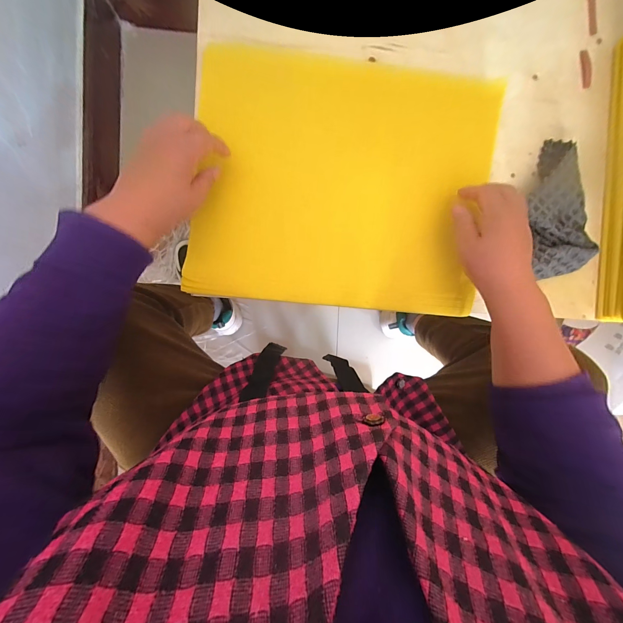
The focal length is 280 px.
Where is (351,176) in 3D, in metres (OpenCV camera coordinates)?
(0.051, -0.171, 0.351)

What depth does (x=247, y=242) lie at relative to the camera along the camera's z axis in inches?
13.38

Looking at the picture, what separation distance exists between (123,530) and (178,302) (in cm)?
37.0

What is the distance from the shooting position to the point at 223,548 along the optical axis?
130mm

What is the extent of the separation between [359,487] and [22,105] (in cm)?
77.9

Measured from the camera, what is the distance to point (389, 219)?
13.77 inches

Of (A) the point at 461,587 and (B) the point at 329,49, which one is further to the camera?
(B) the point at 329,49

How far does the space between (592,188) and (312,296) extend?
42.6 cm

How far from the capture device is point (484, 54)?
367mm

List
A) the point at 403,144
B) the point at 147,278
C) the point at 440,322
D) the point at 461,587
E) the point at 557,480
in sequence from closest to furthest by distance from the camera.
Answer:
the point at 461,587
the point at 557,480
the point at 403,144
the point at 440,322
the point at 147,278

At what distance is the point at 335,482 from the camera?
15.3 cm

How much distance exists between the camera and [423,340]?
612mm

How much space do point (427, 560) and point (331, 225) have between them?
12.61 inches

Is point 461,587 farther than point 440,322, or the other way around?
point 440,322

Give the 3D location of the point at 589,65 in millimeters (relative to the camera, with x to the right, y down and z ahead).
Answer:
(372, -328, 373)

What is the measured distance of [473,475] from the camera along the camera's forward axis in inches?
8.01

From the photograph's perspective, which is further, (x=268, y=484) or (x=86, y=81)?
(x=86, y=81)

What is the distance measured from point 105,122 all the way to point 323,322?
733 mm

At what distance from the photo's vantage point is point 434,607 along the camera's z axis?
12.3 cm

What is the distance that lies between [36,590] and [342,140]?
422mm

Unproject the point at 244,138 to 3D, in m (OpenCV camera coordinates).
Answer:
(-0.079, -0.205, 0.330)

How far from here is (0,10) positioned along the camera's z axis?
452mm

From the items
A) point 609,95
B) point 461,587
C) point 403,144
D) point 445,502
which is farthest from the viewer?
point 609,95
